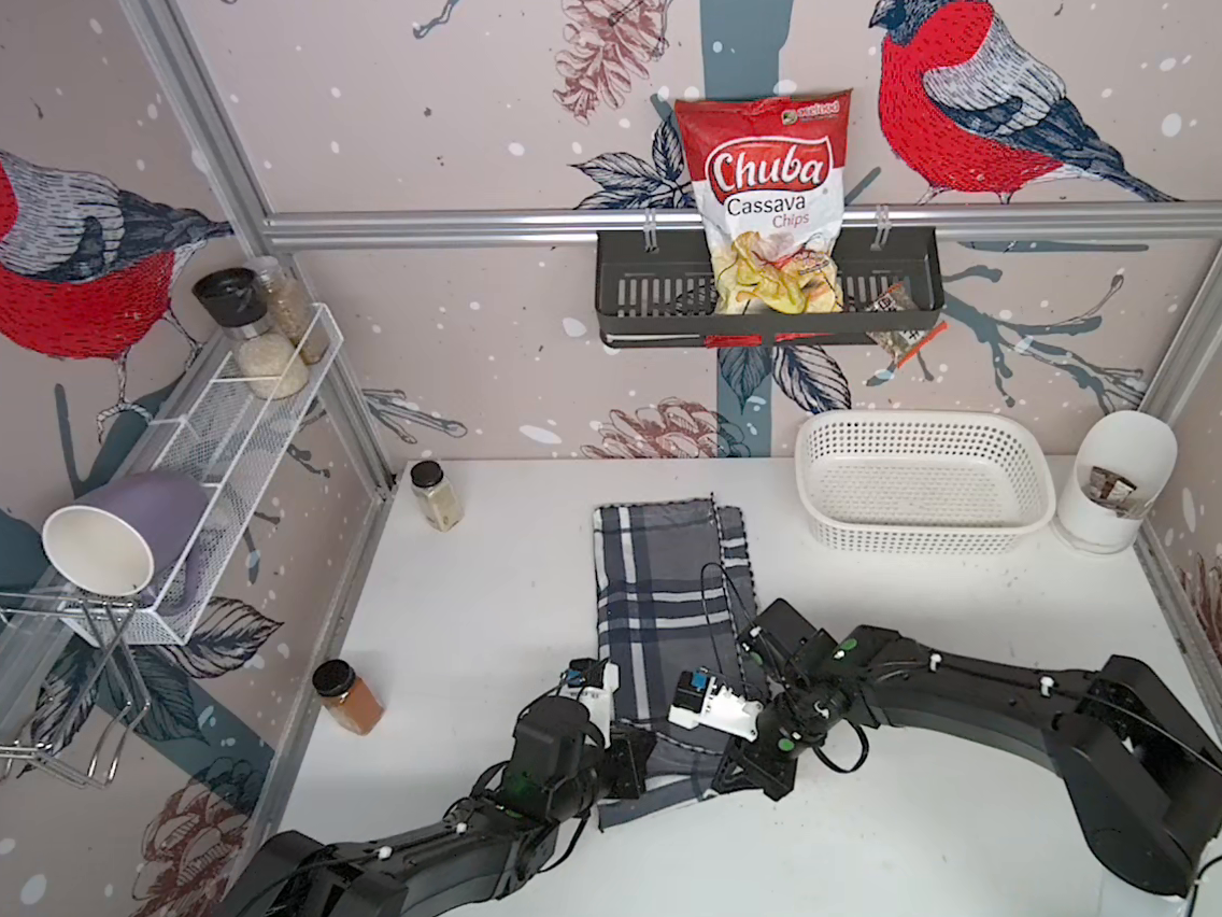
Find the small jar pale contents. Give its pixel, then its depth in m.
(440, 507), 1.130 m
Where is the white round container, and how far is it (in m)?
(1120, 465), 1.068 m
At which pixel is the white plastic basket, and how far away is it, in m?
(866, 482), 1.210 m
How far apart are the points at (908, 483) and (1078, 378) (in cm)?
29.8
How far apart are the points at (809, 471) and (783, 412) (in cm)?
10.0
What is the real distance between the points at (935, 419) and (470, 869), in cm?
90.7
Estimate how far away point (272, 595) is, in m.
1.004
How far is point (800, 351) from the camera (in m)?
1.146
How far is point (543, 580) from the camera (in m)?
1.103
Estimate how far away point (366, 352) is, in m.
1.116
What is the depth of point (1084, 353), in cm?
116.0
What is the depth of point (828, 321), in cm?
90.7
